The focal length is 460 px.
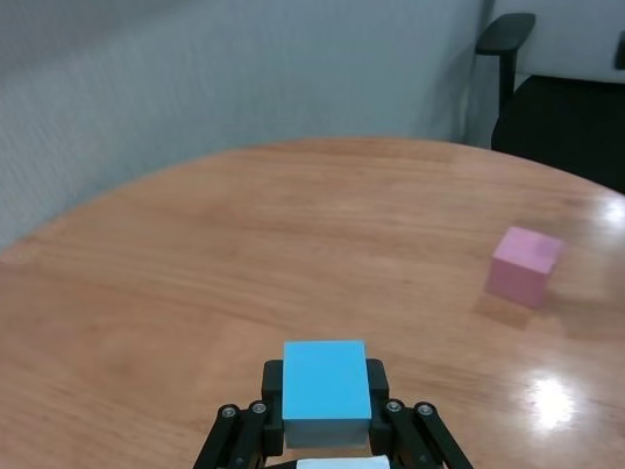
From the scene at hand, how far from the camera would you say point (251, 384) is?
253 mm

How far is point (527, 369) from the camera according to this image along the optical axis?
0.239 metres

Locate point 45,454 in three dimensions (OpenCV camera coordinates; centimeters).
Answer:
(-14.4, 11.9, 23.5)

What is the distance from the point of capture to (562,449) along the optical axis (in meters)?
0.207

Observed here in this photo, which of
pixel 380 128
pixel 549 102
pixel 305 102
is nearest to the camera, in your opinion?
pixel 305 102

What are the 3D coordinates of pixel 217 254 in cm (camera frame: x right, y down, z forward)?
(-7.2, 1.5, 34.1)

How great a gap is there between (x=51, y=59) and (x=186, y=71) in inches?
5.71

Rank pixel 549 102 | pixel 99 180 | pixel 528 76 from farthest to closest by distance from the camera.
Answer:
1. pixel 528 76
2. pixel 549 102
3. pixel 99 180

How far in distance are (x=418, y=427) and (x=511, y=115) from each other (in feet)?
3.470

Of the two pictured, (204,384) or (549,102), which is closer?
(204,384)

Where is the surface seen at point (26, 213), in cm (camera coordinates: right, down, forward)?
(-25.2, -1.8, 39.1)

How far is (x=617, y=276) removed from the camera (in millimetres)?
278

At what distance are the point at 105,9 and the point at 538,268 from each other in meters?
0.402

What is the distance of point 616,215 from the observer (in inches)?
12.47

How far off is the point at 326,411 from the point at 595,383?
162 mm

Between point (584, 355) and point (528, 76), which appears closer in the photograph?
point (584, 355)

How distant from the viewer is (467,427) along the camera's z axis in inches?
8.67

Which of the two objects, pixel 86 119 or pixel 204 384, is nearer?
pixel 204 384

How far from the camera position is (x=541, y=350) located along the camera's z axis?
247 mm

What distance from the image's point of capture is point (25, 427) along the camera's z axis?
249 millimetres

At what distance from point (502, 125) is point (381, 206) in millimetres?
799

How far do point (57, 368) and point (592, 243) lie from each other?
35.2 cm

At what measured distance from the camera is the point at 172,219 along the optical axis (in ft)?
1.252
